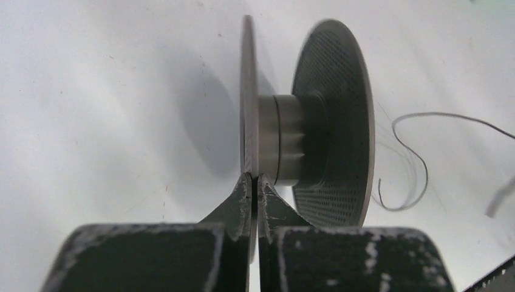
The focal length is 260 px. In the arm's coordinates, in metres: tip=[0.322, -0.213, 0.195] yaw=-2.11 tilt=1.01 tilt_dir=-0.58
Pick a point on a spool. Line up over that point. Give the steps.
Spool: pixel (331, 115)
Going straight down, the gripper lands at: (247, 182)
Error right in the picture ≈ 0.052 m
Error up in the picture ≈ 0.044 m
Picture right, in the arm's axes = (cos(yaw), sin(yaw)) = (cos(-2.11), sin(-2.11)) = (-0.513, -0.858)
Picture up, in the arm's axes = (-sin(yaw), cos(yaw)) = (0.858, -0.513)
Move = error right × picture right + error up × picture up = 0.052 × (-0.513, -0.858) + 0.044 × (0.858, -0.513) = (0.011, -0.067) m
New position = tip + move = (0.322, -0.213) + (0.011, -0.067) = (0.333, -0.280) m
Distance to move = √(0.011² + (-0.067)²) = 0.068 m
Lined up already (within 0.02 m)? 0.068 ≥ 0.02, so no
